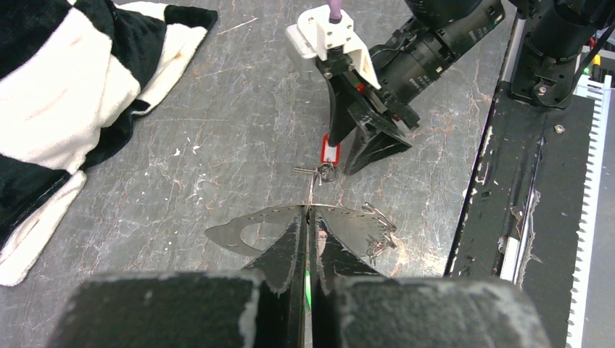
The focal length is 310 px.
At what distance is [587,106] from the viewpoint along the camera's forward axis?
1.278ft

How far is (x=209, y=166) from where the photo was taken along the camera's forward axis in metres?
0.394

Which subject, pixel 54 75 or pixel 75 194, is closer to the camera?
pixel 54 75

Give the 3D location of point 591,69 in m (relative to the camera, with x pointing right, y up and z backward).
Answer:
(0.377, 0.143, -0.420)

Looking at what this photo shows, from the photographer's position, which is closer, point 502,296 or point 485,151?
point 502,296

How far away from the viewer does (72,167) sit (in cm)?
37.2

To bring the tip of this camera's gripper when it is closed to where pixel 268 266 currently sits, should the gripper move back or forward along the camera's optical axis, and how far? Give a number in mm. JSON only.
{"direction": "back", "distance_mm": 67}

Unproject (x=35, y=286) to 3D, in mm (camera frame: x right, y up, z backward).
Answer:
(-310, -125, -347)

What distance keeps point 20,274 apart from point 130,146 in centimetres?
18.3

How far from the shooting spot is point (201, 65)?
1.517 ft

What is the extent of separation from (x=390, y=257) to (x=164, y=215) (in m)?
0.264

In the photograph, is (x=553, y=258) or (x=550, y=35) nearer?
(x=553, y=258)

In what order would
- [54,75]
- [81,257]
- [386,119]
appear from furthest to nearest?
[81,257], [54,75], [386,119]

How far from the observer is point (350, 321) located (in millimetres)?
32

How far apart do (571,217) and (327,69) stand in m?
0.317

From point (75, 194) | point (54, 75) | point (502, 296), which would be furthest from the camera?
point (75, 194)

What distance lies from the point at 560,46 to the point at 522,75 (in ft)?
0.167

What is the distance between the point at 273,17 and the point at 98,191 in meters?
0.357

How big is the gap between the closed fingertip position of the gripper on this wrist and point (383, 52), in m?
0.191

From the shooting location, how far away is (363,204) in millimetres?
362

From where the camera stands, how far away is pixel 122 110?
0.403m

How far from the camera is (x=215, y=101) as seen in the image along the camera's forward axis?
17.09 inches

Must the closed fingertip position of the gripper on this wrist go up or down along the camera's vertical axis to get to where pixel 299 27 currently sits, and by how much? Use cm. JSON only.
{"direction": "up", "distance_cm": 12.5}

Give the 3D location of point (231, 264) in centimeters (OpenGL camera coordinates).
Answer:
(-8.9, -9.8, -34.4)

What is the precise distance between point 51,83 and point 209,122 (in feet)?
0.546

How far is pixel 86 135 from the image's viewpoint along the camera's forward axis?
1.173 feet

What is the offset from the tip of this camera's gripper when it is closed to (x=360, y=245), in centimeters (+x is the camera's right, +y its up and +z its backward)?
(5.5, -5.9, -19.4)
